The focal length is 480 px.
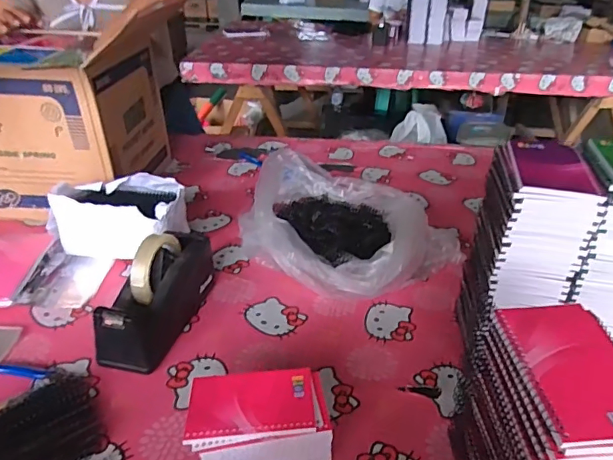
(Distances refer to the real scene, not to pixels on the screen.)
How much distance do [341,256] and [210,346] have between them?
0.24 metres

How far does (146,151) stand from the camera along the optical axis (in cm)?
107.3

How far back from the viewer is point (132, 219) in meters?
0.81

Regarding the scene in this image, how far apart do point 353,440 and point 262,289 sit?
0.31 m

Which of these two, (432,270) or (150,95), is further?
(150,95)

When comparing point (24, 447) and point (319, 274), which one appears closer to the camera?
point (24, 447)

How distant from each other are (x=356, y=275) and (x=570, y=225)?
0.32m

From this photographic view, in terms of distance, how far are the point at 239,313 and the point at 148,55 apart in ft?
2.16

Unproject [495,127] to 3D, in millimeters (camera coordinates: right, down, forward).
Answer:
(1067, -577, 2625)

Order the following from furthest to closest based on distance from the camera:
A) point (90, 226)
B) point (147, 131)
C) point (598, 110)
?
point (598, 110) > point (147, 131) > point (90, 226)

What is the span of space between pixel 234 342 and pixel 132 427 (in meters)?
0.17

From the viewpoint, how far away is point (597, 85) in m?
2.18

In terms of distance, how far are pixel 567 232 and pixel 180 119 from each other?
1.25 metres

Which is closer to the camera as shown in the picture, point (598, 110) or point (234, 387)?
point (234, 387)

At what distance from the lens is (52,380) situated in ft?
2.02

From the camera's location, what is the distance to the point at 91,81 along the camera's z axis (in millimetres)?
840

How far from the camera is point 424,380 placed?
61.4 centimetres

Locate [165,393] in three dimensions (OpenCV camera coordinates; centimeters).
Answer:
(-17.4, 20.4, 61.3)

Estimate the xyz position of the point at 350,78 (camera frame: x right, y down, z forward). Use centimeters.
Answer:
(20.5, -70.5, 221.9)

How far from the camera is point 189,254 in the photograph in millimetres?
719

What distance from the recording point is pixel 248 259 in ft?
2.82

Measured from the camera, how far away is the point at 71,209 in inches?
32.14

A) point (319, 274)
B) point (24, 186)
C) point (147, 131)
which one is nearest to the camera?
point (319, 274)
